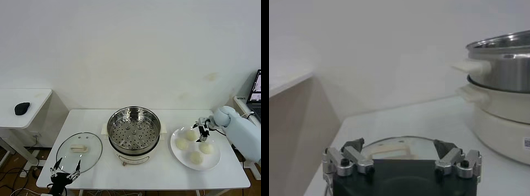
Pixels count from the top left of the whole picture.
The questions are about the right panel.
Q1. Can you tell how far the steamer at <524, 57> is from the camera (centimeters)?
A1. 27.4cm

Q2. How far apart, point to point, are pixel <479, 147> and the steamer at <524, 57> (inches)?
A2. 8.4in

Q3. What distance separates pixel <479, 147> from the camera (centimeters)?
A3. 40.3cm

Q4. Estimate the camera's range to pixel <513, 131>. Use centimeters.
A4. 32.7cm

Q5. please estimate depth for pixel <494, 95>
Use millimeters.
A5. 331mm

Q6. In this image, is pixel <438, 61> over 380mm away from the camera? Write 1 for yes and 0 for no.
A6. 1

